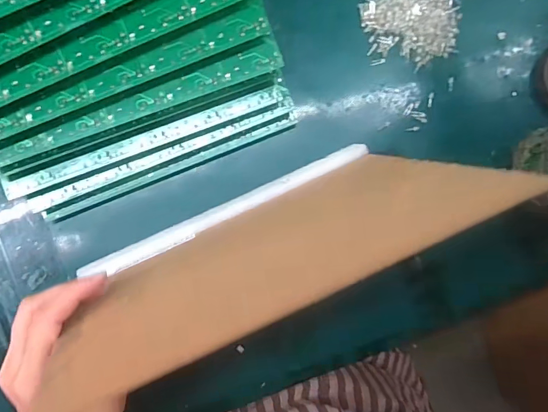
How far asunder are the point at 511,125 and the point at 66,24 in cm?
38.0

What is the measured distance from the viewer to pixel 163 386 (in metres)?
0.34

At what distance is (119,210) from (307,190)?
0.16 metres

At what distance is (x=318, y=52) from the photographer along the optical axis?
1.246 feet

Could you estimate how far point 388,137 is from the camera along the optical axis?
38.4 cm

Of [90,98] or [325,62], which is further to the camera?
[325,62]

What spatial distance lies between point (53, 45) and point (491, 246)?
1.375 feet

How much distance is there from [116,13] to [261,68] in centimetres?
10.6

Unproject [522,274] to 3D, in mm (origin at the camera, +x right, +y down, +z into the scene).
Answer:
(241, 69, 415)

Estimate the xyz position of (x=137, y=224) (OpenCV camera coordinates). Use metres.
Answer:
(-0.122, 0.017, 0.355)

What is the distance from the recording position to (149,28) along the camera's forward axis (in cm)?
28.6

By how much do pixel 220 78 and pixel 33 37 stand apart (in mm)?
125

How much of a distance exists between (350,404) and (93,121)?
34.1 centimetres

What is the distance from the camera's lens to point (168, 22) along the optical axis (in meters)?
0.29

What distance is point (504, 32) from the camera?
41.2 cm

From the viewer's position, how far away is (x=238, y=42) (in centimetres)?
30.9

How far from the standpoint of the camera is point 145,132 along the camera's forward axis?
0.32m

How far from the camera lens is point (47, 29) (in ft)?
0.86

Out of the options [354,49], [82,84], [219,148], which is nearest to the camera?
[82,84]

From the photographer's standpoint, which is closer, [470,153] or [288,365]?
[288,365]

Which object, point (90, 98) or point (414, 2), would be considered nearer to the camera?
point (90, 98)

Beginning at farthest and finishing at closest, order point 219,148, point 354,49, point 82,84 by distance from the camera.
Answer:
1. point 354,49
2. point 219,148
3. point 82,84

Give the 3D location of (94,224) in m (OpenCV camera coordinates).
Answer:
(-0.155, 0.016, 0.341)
